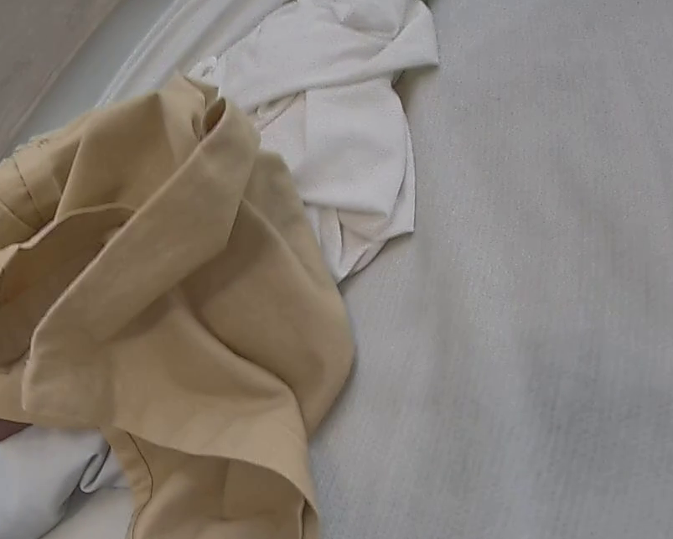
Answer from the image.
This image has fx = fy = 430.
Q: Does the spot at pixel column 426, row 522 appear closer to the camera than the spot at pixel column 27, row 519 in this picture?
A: Yes
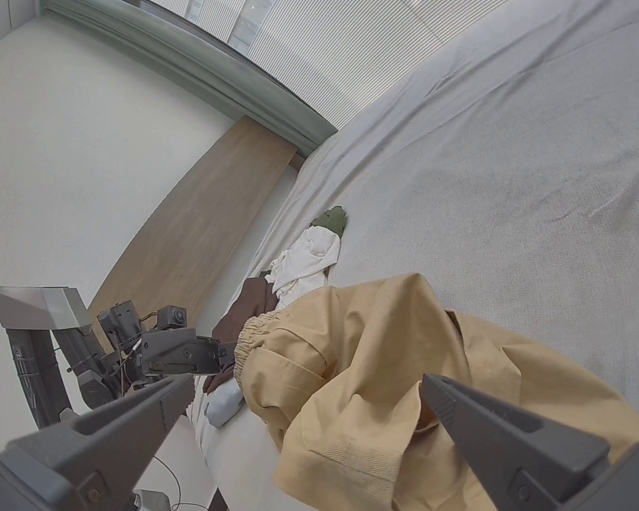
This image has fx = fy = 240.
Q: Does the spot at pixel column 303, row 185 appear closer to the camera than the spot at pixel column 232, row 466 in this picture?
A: No
